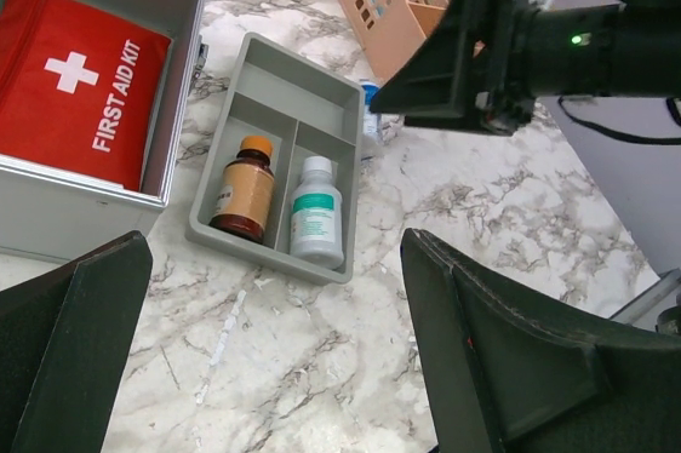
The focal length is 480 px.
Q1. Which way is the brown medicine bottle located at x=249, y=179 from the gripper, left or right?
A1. Going by the photo, left.

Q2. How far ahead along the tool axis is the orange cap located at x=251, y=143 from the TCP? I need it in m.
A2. It's 0.210 m.

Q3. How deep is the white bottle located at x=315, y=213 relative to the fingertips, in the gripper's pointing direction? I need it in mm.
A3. 152 mm in the pointing direction.

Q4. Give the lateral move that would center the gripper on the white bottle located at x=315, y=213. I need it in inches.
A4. About 0.9 in to the right.

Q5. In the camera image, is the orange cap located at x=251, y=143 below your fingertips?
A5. No.

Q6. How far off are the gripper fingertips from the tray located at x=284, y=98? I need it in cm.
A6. The tray located at x=284, y=98 is 37.1 cm away.

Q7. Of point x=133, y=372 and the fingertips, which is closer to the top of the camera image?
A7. The fingertips are nearer the top of the camera image than point x=133, y=372.

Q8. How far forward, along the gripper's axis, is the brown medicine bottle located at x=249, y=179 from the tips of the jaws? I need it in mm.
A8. Something like 162 mm.

